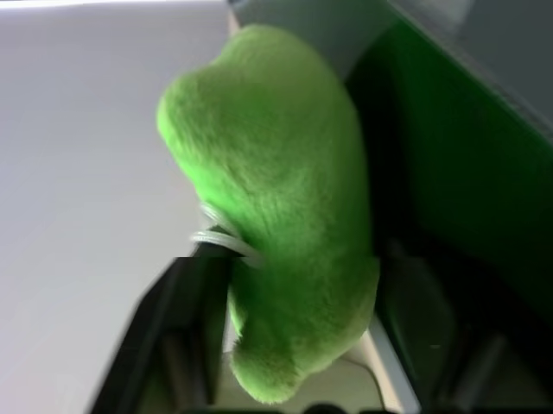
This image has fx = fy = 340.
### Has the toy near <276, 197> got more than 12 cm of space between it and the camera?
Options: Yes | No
No

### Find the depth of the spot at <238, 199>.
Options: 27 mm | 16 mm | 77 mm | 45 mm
77 mm

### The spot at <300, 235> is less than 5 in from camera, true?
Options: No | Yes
Yes

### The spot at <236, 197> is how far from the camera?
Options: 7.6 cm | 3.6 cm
7.6 cm

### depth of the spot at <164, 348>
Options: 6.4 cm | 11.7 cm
6.4 cm

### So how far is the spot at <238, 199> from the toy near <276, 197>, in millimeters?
9 mm.

